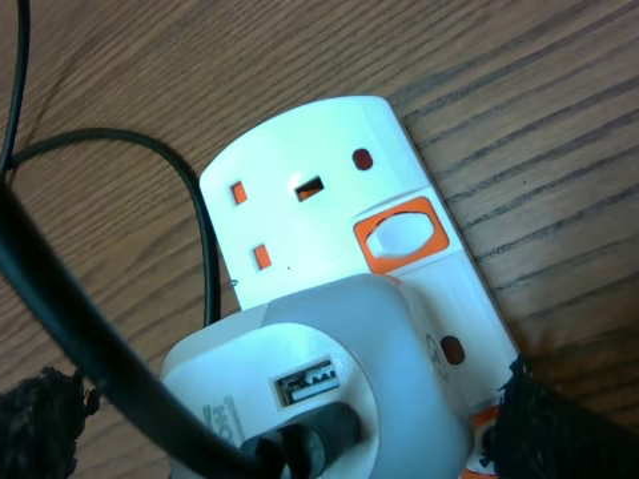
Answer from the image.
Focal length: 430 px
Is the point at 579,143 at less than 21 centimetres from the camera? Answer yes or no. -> yes
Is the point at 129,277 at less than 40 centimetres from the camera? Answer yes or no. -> yes
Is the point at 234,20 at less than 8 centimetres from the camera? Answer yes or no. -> no
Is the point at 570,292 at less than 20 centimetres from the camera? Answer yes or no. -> yes
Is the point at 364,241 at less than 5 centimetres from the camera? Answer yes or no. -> no
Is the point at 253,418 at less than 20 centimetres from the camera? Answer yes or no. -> yes
